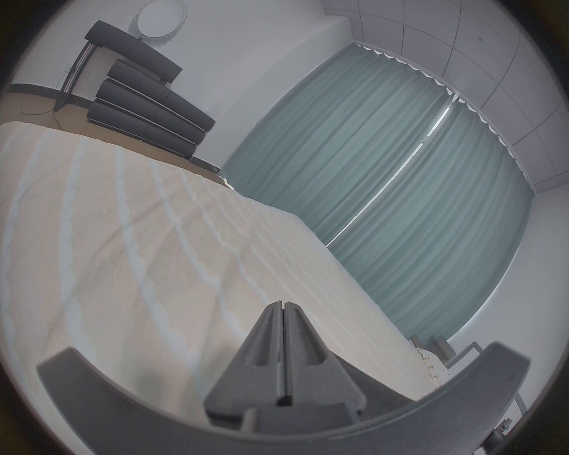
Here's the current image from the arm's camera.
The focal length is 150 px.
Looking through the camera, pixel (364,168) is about 1.261 m away.
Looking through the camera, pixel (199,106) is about 1.180 m away.
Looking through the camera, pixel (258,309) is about 0.200 m away.
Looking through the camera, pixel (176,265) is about 0.158 m away.
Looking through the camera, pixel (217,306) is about 0.158 m away.
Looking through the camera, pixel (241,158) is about 1.805 m away.
